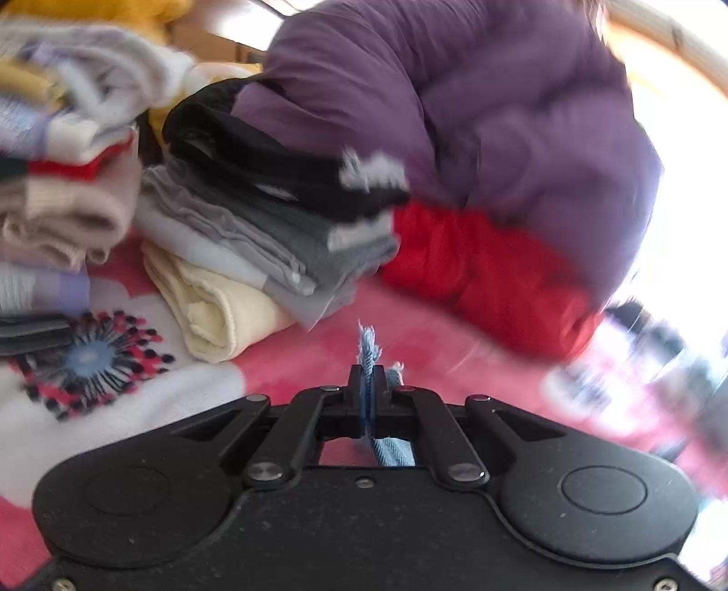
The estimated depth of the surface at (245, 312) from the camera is 23cm.
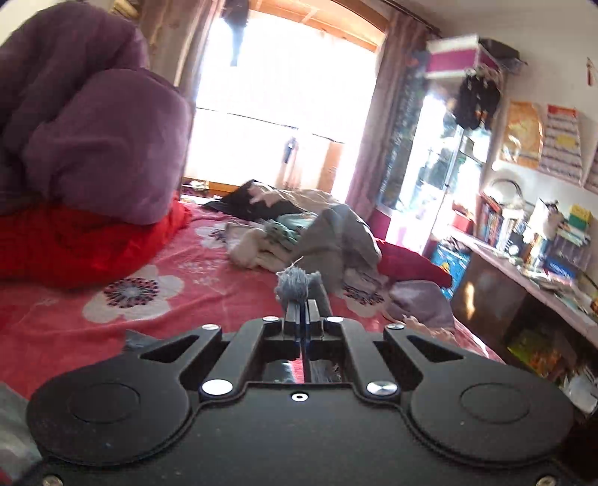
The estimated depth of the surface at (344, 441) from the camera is 4cm.
